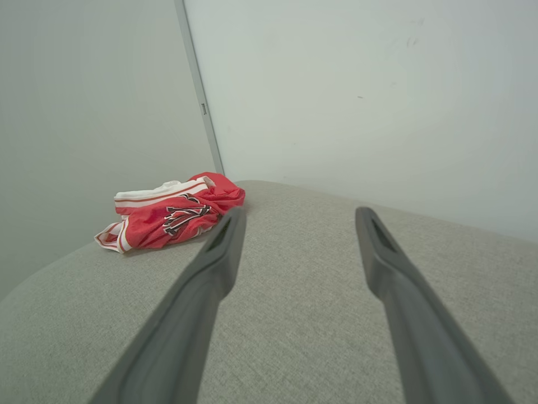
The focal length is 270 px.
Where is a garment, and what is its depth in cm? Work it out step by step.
Pixel: (168, 214)
Edge pixels: (106, 227), (244, 195)
Apparent span = sqrt((244 - 106)^2 + (227 - 195)^2) = 142 px
True span ≈ 22.5 cm
Distance = focal length * true span / apparent span = 270 * 22.5 / 142 = 42.8 cm
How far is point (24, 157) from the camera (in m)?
0.63
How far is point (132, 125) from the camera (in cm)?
80.9
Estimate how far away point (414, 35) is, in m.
0.48
